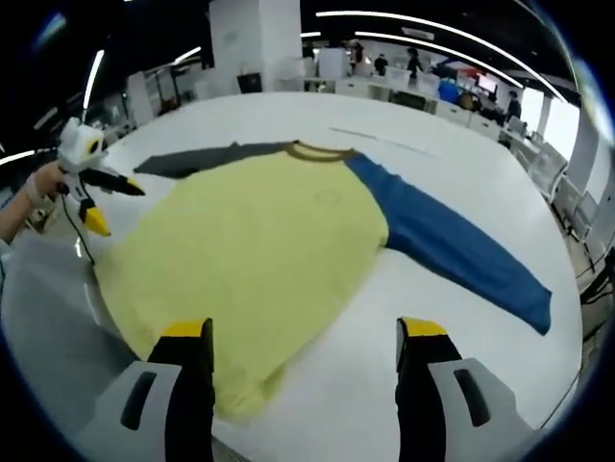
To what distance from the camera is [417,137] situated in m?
0.456

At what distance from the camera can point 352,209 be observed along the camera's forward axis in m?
0.247

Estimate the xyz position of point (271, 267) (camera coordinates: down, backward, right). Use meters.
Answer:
(0.034, -0.193, -0.031)

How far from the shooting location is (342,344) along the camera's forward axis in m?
0.142

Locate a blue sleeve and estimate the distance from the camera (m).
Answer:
(461, 255), 0.187 m

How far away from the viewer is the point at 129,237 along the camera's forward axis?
234 millimetres

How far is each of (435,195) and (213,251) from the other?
12.77 inches

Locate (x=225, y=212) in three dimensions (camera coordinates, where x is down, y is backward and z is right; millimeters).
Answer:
(-26, -256, -104)

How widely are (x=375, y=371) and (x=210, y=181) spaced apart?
344mm

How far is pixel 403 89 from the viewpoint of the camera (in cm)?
160.0

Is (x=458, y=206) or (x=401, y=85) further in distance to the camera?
(x=401, y=85)

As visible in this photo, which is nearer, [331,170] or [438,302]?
[438,302]

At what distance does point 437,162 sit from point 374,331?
15.24 inches

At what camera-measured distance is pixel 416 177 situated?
0.305 meters

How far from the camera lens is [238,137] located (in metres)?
0.468

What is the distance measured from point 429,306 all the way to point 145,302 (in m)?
0.290

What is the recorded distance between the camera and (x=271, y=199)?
0.881 ft

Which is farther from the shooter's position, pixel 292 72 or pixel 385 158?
pixel 292 72
